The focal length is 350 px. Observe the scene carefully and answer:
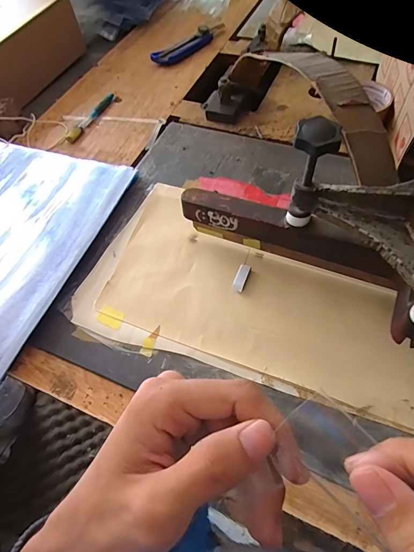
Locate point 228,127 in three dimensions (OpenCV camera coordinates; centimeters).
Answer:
(3.4, -23.8, 56.7)

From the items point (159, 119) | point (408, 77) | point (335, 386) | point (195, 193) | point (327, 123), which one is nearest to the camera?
point (327, 123)

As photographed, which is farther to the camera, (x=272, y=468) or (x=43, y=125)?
(x=43, y=125)

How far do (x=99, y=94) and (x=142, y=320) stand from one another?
19.16 inches

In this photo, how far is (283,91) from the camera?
608mm

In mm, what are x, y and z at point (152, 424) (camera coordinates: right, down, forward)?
(-24, 64, 154)

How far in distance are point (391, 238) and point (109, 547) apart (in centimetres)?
27.3

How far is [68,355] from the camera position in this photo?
0.374m

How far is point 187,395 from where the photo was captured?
0.157m

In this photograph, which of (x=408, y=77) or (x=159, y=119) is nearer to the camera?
(x=408, y=77)

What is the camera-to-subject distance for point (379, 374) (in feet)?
1.074

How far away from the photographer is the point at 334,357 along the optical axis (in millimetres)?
343

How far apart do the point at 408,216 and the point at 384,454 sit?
0.702 feet

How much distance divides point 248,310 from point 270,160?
0.248m

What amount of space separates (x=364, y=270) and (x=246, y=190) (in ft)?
0.635

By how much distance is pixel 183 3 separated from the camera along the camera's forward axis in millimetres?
833

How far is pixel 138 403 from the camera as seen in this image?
16.0 cm

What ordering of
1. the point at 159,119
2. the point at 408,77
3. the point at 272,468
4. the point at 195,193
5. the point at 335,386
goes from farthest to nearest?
the point at 159,119 > the point at 408,77 > the point at 195,193 > the point at 335,386 > the point at 272,468

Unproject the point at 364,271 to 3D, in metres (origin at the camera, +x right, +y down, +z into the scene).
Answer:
(0.161, -0.004, 0.362)

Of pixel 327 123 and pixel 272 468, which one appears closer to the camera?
pixel 272 468

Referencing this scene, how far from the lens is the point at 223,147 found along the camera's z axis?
530mm

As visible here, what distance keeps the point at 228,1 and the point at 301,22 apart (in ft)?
0.726

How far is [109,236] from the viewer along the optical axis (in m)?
0.454
